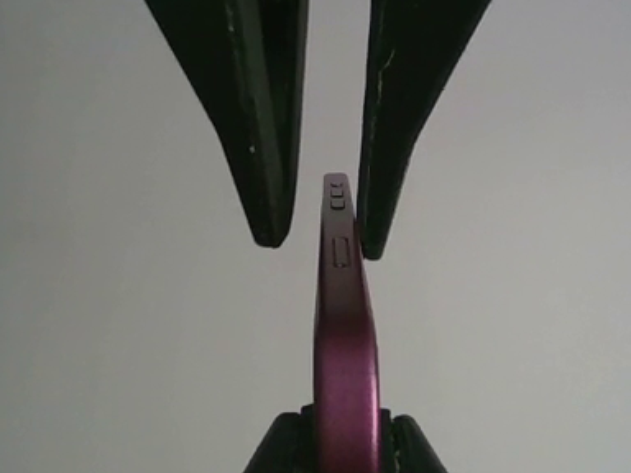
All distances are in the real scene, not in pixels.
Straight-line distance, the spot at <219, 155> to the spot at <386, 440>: 54.3 cm.
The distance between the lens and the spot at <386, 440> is 7.9 cm.
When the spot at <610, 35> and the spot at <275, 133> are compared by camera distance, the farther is the spot at <610, 35>.
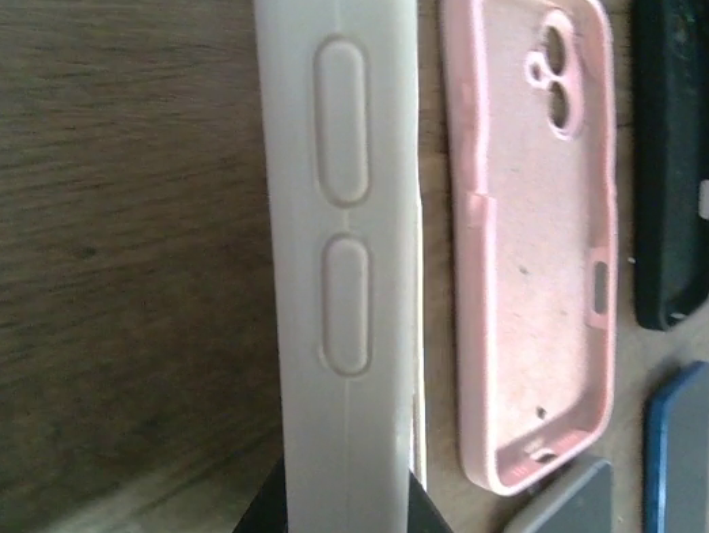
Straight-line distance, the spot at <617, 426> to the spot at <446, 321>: 14.0 cm.
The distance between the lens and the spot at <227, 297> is 10.4 cm.
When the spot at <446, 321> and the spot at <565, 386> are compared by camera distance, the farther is the spot at <565, 386>.
